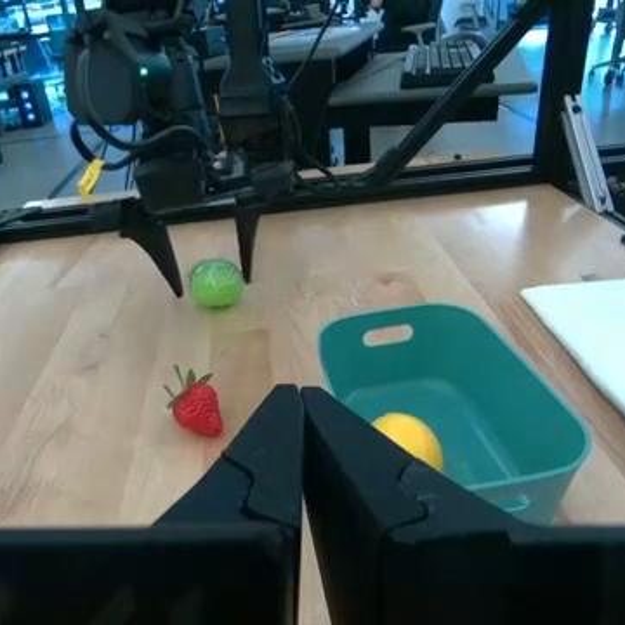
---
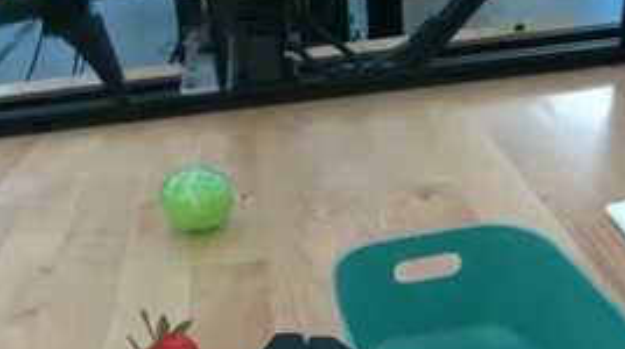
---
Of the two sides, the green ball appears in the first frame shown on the left.
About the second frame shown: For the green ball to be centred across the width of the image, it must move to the right.
